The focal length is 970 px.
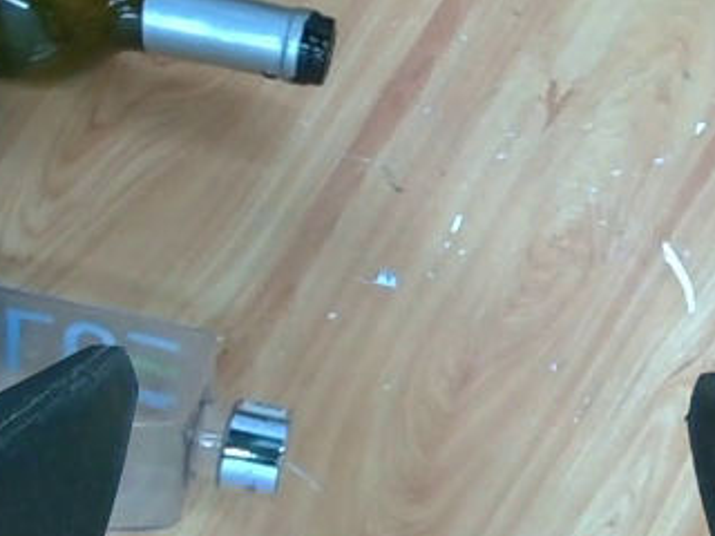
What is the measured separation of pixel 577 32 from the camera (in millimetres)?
453

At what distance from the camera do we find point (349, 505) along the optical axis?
1.405 feet

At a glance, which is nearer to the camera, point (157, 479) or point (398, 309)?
point (157, 479)

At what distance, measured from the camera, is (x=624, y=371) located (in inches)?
17.17

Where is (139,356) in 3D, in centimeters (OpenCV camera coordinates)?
(-7.7, 3.2, 35.1)

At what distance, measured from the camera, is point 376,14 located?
17.80 inches

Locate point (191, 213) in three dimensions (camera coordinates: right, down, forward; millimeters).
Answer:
(-74, -25, 441)

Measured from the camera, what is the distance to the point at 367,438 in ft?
1.416

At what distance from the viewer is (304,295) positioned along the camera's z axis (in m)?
0.438

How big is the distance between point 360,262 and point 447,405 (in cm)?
7.5

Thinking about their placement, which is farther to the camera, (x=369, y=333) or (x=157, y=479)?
(x=369, y=333)

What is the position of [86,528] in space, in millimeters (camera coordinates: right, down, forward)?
(-36, 35, 133)

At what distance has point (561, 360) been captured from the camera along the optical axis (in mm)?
436

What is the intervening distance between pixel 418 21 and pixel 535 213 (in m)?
0.106

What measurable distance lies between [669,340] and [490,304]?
3.33 inches

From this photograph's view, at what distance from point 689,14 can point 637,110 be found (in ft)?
0.181

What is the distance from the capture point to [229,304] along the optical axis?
0.437 meters

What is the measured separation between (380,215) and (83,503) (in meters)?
0.319

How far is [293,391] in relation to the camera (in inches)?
17.06

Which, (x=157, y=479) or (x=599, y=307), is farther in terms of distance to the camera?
(x=599, y=307)

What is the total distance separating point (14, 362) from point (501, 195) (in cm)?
22.1
